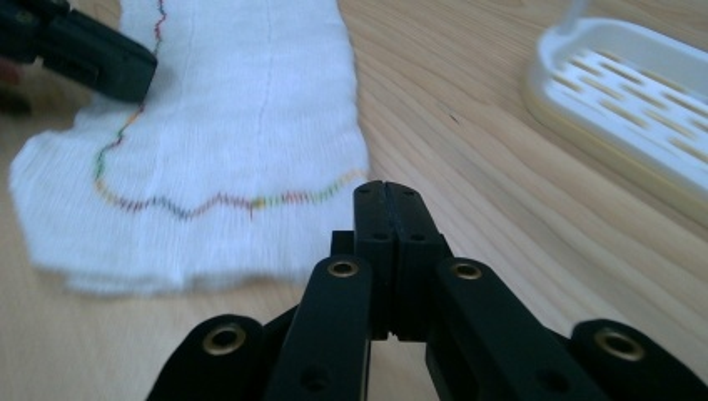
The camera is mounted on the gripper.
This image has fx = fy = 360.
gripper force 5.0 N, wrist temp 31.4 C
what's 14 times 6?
14 times 6 is 84.
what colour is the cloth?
The cloth is white.
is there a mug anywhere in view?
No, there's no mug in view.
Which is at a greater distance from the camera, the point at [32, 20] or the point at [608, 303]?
The point at [32, 20]
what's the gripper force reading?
The gripper force reads 5.0 N.
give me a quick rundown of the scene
A folded piece of fabric with a line of multicoloured stitching lies on a light wood-grain surface. A slotted plastic holder sits at the upper right. Black gripper jaws are at the bottom centre, and another dark gripper-like part reaches in from the upper left.
